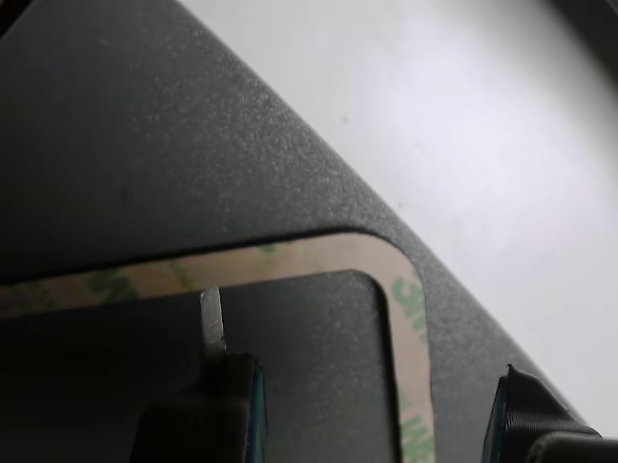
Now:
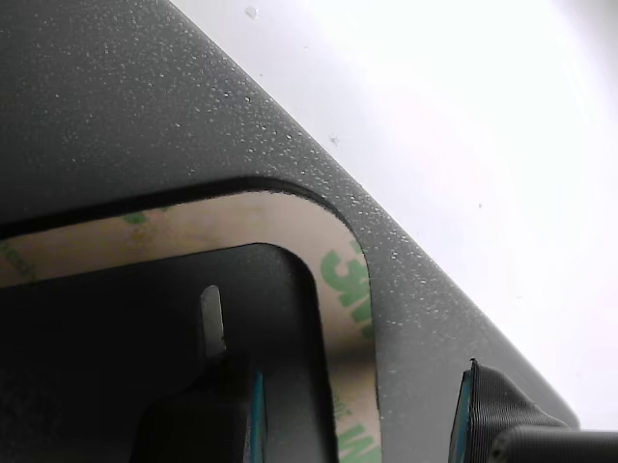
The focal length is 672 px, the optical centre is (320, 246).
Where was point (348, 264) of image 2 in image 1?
[410, 287]
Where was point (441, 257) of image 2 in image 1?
[476, 290]
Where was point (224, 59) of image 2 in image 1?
[329, 148]
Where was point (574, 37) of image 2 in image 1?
[563, 129]
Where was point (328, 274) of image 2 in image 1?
[397, 294]
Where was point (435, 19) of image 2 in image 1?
[464, 122]
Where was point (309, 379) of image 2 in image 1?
[382, 375]
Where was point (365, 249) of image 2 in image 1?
[422, 280]
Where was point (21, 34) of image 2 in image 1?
[193, 121]
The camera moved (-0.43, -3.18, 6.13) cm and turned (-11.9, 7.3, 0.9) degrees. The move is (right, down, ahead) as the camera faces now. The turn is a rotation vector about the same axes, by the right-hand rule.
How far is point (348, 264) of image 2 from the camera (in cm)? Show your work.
Match in image 1: (410, 287)
Lens distortion: small
Without the rotation = (410, 287) rotated by (11.9, -7.3, -0.9) degrees = (323, 146)
Parallax in y = 146 − 264 = -118 px
Pixels from centre = 146 − 246 = -100 px
Depth = (focal length × move down − pixels from centre × move ahead) / parallax = (672 × (-3.18) − (-100) × 6.13) / (-118) = (-2136.96 − (-613)) / (-118) = -1523.96 / (-118) = 12.9 cm
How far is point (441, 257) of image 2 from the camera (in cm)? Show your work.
Match in image 1: (476, 290)
Lens distortion: small
Without the rotation = (476, 290) rotated by (11.9, -7.3, -0.9) degrees = (388, 148)
Parallax in y = 148 − 257 = -109 px
Pixels from centre = 148 − 246 = -98 px
Depth = (focal length × move down − pixels from centre × move ahead) / parallax = (672 × (-3.18) − (-98) × 6.13) / (-109) = (-2136.96 − (-600.74)) / (-109) = -1536.22 / (-109) = 14.1 cm
